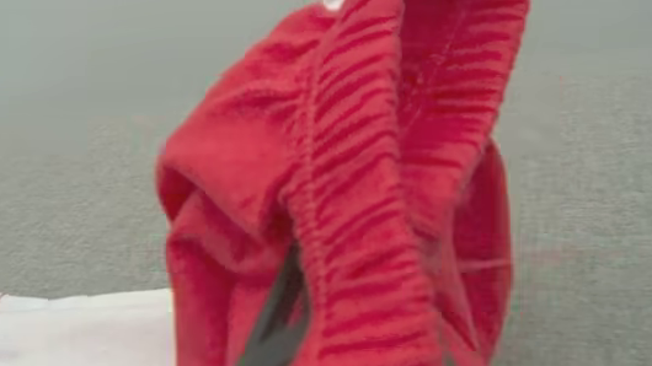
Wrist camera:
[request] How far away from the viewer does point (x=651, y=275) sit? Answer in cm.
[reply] 19.6 cm
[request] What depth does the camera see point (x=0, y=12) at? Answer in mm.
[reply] 743 mm
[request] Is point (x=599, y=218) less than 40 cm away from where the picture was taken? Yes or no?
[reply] Yes
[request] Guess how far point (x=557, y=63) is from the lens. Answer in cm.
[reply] 33.7 cm
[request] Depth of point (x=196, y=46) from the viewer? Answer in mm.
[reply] 713 mm
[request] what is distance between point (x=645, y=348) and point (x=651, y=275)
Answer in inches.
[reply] 1.2 in
